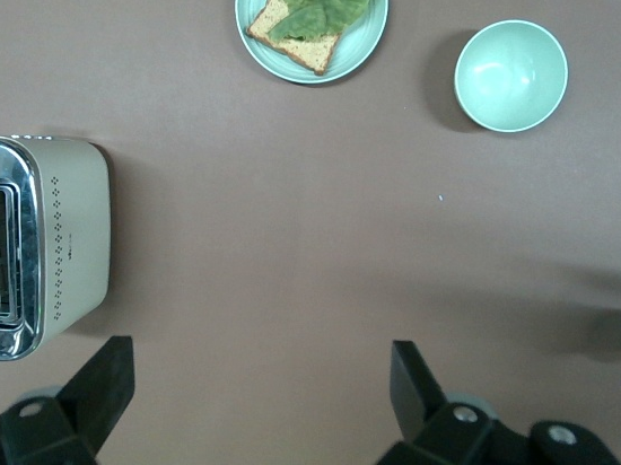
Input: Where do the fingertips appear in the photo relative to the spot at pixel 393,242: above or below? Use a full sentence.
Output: In the photo, the fingertips are below the spot at pixel 393,242.
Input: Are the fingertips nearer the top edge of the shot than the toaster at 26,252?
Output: No.
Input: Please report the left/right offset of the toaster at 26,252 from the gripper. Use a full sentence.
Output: The TCP must translate sideways to align with the toaster at 26,252, by 27.2 cm to the left.
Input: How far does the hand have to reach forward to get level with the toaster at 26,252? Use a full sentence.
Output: The fingertips would draw level with the toaster at 26,252 after a forward move of 29.8 cm.
